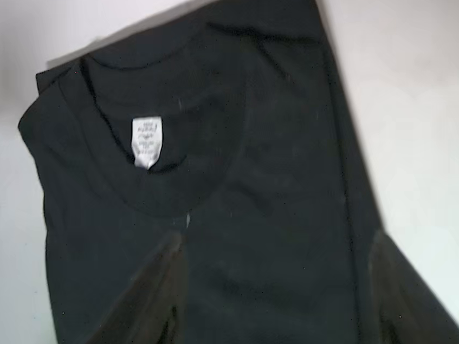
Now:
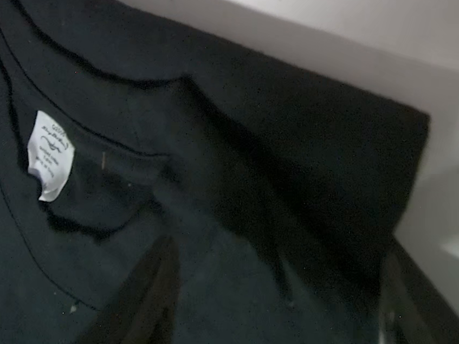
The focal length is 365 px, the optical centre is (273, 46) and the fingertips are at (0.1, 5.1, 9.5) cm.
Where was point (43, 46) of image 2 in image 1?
[127, 73]
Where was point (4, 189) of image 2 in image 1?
[121, 193]
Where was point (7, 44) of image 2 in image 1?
[102, 97]
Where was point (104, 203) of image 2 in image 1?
[187, 129]
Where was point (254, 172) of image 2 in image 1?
[250, 37]
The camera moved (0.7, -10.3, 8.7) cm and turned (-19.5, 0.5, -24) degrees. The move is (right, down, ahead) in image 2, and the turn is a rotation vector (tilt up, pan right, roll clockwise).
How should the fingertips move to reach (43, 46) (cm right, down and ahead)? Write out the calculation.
Same point in image 1: (127, 73)
Lens distortion: small
With the camera's turn undone = (127, 73) rotated by (19.5, -0.5, 24) degrees = (143, -118)
Parallax in y = -118 − 46 = -164 px
Pixels from centre = -118 − 46 = -164 px
Depth = (focal length × move down − pixels from centre × move ahead) / parallax = (365 × (-10.3) − (-164) × 8.7) / (-164) = (-3759.5 − (-1426.8)) / (-164) = -2332.7 / (-164) = 14.2 cm
Right of the camera = (x − centre x) × depth / focal length = (43 − 273) × 14.2 / 365 = -8.9 cm
Down from the camera = (y − centre y) × depth / focal length = (46 − 46) × 14.2 / 365 = 0.0 cm
From the fingertips = (right, down, depth) − fingertips = (-8.9, 0.0, 14.2) − (0.1, 5.1, 9.5) = (-9.0, -5.1, 4.7) cm
If I closed now, would that point be between the fingertips? no
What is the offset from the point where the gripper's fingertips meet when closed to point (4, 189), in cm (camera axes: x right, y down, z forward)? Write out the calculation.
Same point in image 1: (121, 193)
Lens distortion: small
With the camera's turn undone = (121, 193) rotated by (19.5, -0.5, 24) degrees = (104, -5)
Parallax in y = -5 − 189 = -194 px
Pixels from centre = -5 − 46 = -51 px
Depth = (focal length × move down − pixels from centre × move ahead) / parallax = (365 × (-10.3) − (-51) × 8.7) / (-194) = (-3759.5 − (-443.7)) / (-194) = -3315.8 / (-194) = 17.1 cm
Right of the camera ≈ -12.6 cm
Down from the camera ≈ 6.3 cm
From the fingertips = (right, down, depth) − fingertips = (-12.6, 6.3, 17.1) − (0.1, 5.1, 9.5) = (-12.7, 1.2, 7.6) cm
If I closed now, would that point be between the fingertips? no
